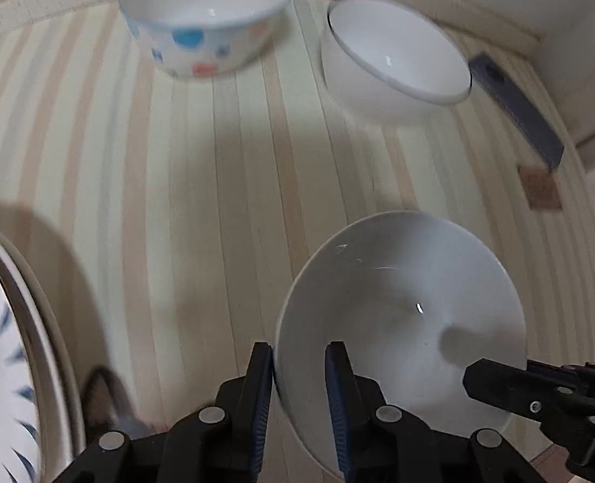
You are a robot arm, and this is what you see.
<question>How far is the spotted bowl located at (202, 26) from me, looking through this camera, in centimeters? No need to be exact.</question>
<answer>15 cm</answer>
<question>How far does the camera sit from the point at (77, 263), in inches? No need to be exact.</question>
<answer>6 in</answer>
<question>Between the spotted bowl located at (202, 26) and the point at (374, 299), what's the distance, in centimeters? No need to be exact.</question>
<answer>17 cm</answer>
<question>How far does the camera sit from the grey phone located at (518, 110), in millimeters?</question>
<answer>291 mm</answer>
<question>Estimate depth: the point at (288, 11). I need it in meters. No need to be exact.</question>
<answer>0.25 m</answer>
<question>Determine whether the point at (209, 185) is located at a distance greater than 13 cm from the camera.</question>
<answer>yes</answer>
